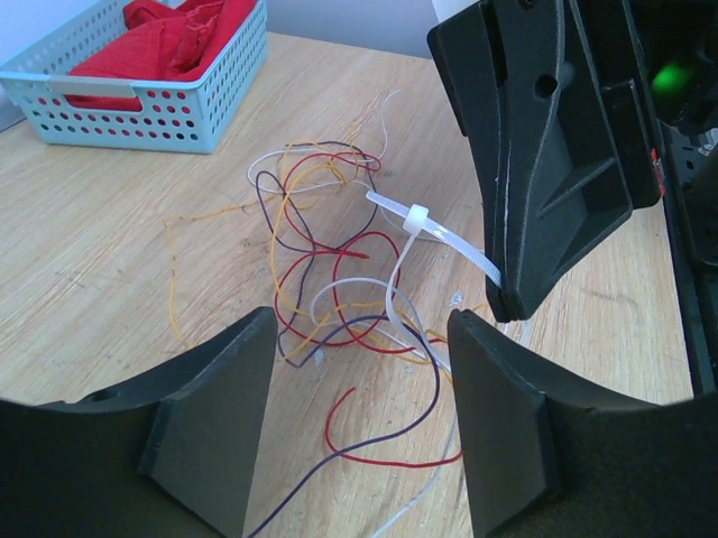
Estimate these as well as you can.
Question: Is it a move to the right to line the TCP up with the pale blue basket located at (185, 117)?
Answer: No

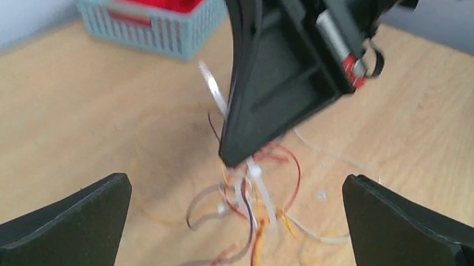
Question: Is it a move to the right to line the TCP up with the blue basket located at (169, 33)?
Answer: No

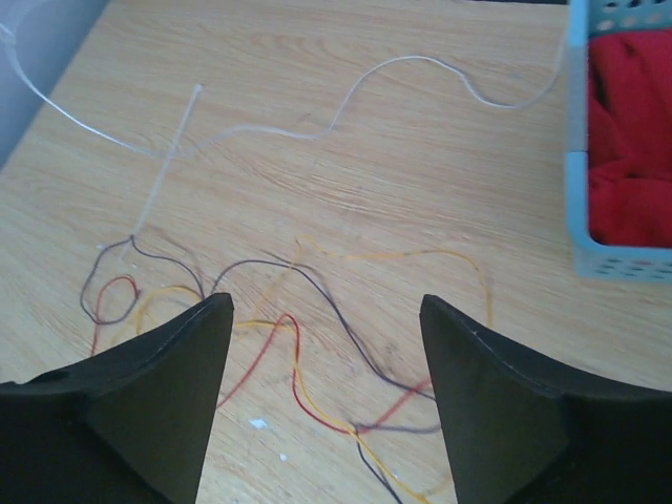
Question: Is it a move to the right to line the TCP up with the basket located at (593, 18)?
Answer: Yes

